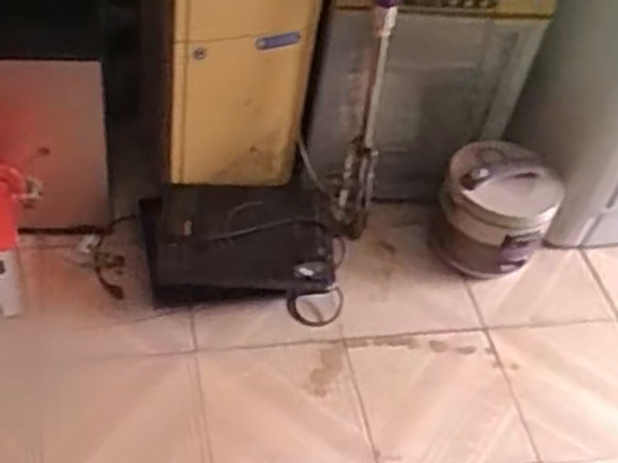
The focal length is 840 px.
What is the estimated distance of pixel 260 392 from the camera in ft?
4.943

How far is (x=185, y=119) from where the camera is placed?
1502 millimetres

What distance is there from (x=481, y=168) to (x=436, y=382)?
394 millimetres

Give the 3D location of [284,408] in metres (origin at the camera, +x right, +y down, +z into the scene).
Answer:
(-0.046, 0.316, 1.500)

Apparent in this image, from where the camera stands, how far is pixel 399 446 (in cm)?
148.4

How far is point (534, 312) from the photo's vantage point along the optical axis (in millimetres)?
1660

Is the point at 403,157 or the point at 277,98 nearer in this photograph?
the point at 277,98

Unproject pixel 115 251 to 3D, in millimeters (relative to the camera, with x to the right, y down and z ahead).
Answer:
(-373, 38, 1589)

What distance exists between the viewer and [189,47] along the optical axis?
4.478 feet

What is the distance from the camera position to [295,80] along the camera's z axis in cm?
149.7

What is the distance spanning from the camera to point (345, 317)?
5.218 ft

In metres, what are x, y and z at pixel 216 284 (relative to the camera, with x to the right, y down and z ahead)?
(-0.171, 0.097, 1.531)

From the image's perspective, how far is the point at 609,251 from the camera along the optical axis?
1.779 metres

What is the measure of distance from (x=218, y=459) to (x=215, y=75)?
0.664 m

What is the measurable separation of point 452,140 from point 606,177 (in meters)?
0.283

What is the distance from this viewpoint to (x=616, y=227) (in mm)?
1741

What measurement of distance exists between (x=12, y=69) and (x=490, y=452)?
103.3 centimetres

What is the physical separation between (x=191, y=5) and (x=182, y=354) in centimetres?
61.3

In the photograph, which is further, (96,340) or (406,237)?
(406,237)

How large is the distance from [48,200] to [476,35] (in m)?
0.827

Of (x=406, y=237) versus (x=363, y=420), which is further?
(x=406, y=237)
